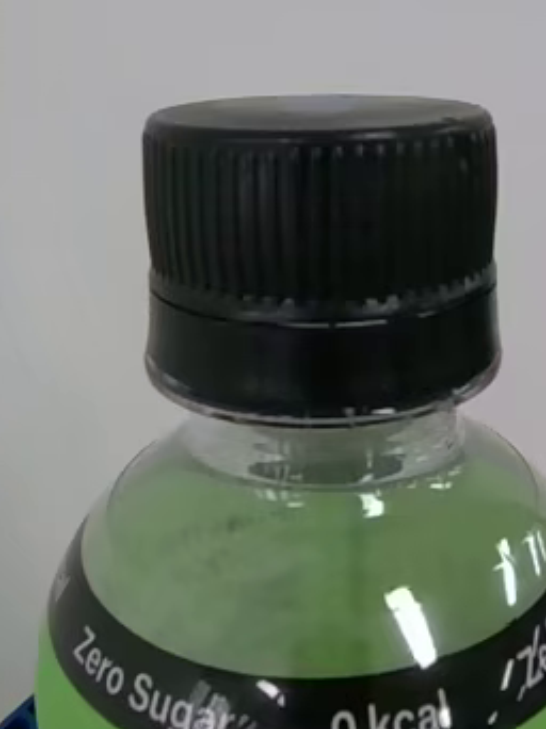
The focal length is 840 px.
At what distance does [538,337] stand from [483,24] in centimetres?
13.4

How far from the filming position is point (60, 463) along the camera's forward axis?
26.0 centimetres

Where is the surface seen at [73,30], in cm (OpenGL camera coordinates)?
(-5.2, 8.8, -22.8)

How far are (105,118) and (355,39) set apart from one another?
87mm

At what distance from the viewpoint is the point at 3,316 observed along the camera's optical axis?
0.24 meters

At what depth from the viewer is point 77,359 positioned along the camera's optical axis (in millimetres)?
253

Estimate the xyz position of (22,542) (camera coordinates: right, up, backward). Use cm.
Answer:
(-7.7, -5.5, -26.4)

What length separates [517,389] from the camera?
368mm

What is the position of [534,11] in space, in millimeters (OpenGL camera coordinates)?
(95, 128, -299)

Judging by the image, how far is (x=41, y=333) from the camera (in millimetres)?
246

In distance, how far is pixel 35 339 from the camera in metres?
0.24

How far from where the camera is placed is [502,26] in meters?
0.29

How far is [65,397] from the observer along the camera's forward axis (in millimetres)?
253

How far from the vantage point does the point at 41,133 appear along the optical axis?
233 millimetres
